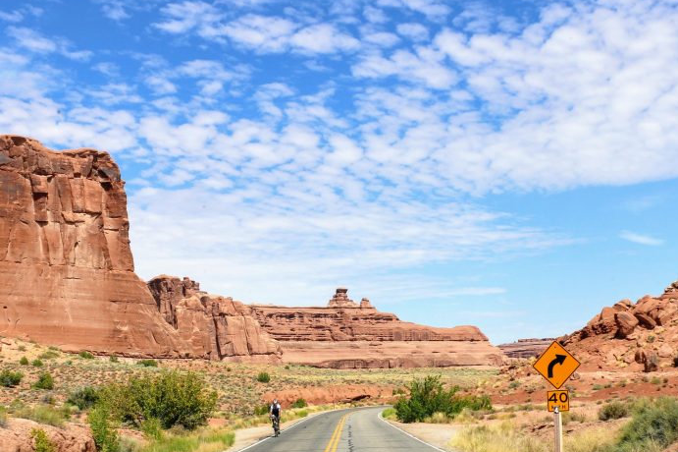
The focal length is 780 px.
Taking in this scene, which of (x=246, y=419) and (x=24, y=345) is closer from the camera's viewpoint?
(x=246, y=419)

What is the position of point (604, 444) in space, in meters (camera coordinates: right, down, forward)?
(6.36, 5.24, 18.60)

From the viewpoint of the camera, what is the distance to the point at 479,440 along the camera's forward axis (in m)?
23.4

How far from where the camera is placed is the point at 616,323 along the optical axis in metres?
57.2

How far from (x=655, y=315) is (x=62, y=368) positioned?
4620 cm

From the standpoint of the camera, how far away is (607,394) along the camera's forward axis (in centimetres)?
4089

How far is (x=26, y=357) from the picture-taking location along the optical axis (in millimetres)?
69297

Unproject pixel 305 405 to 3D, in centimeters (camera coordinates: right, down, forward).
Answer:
(-330, 1764, 7601)

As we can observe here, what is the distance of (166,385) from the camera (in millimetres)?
32558

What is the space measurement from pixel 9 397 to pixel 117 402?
12429 mm

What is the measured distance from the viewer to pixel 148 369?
240 feet

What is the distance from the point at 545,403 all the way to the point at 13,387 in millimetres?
31542

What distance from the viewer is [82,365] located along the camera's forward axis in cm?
7072

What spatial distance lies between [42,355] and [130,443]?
54250mm

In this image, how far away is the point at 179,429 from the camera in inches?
1251

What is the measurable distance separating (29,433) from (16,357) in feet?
189

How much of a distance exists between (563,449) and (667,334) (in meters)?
33.9

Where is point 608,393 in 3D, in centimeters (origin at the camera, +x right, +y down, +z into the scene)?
(1426, 888, 4127)

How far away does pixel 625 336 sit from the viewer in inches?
2155
